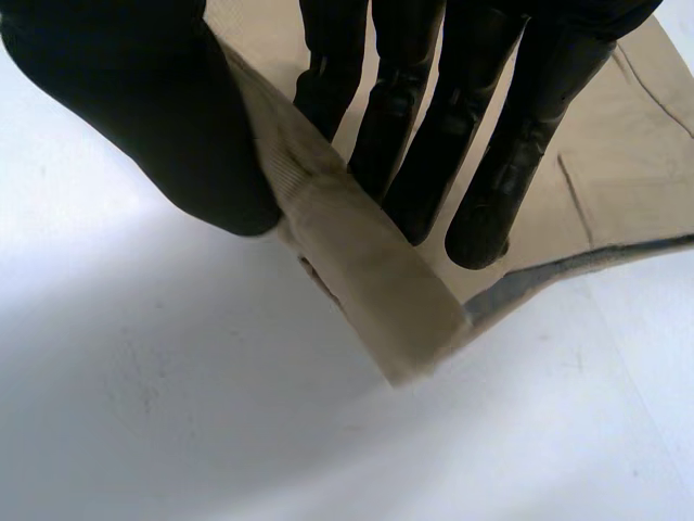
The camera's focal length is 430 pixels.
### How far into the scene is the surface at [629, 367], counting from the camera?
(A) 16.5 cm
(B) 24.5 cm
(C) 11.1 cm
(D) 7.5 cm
(B) 24.5 cm

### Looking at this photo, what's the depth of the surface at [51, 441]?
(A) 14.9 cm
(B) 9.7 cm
(A) 14.9 cm

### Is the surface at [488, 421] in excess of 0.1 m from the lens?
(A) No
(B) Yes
(B) Yes

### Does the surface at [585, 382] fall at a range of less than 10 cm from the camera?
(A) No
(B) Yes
(A) No

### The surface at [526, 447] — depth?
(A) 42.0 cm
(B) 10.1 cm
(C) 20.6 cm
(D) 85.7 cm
(C) 20.6 cm

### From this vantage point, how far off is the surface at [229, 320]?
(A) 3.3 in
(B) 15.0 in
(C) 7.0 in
(C) 7.0 in

